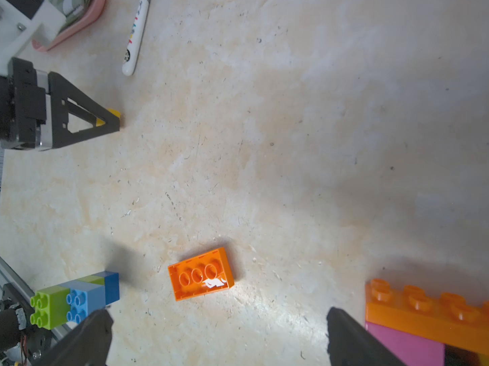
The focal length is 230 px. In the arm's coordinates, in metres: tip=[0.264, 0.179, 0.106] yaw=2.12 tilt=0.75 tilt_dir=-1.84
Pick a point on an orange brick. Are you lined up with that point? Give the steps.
Orange brick: at (484, 330)
Going straight down, the gripper lands at: (286, 263)
Offset right in the image: about 0.096 m
Offset up in the image: about -0.008 m
Image right, in the arm's axes = (cos(yaw), sin(yaw)) = (cos(2.12), sin(2.12)) = (-0.522, 0.853)
Image up, in the arm's axes = (-sin(yaw), cos(yaw)) = (-0.853, -0.522)
Move = offset right * image right + offset up * image up = 0.096 * (-0.522, 0.853) + (-0.008) * (-0.853, -0.522) = (-0.043, 0.086) m
Target = tip + move = (0.264, 0.179) + (-0.043, 0.086) = (0.221, 0.265) m
Distance to move = sqrt((-0.043)^2 + 0.086^2) = 0.096 m
Lined up (within 0.02 m)? 0.096 >= 0.02, so no
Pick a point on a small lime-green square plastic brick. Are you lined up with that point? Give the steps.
Small lime-green square plastic brick: at (47, 301)
Going straight down, the gripper lands at: (286, 263)
Offset right in the image: about -0.215 m
Offset up in the image: about -0.049 m
Image right, in the arm's axes = (cos(yaw), sin(yaw)) = (cos(2.12), sin(2.12)) = (-0.522, 0.853)
Image up, in the arm's axes = (-sin(yaw), cos(yaw)) = (-0.853, -0.522)
Move = offset right * image right + offset up * image up = -0.215 * (-0.522, 0.853) + (-0.049) * (-0.853, -0.522) = (0.154, -0.158) m
Target = tip + move = (0.264, 0.179) + (0.154, -0.158) = (0.418, 0.021) m
Distance to move = sqrt(0.154^2 + (-0.158)^2) = 0.221 m
Lined up (within 0.02 m)? 0.221 >= 0.02, so no
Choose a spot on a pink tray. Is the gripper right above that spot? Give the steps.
Pink tray: at (97, 6)
Going straight down, the gripper lands at: (286, 263)
Offset right in the image: about -0.247 m
Offset up in the image: about 0.291 m
Image right, in the arm's axes = (cos(yaw), sin(yaw)) = (cos(2.12), sin(2.12)) = (-0.522, 0.853)
Image up, in the arm's axes = (-sin(yaw), cos(yaw)) = (-0.853, -0.522)
Move = offset right * image right + offset up * image up = -0.247 * (-0.522, 0.853) + 0.291 * (-0.853, -0.522) = (-0.119, -0.363) m
Target = tip + move = (0.264, 0.179) + (-0.119, -0.363) = (0.145, -0.184) m
Distance to move = sqrt((-0.119)^2 + (-0.363)^2) = 0.382 m
Lined up (within 0.02 m)? 0.382 >= 0.02, so no
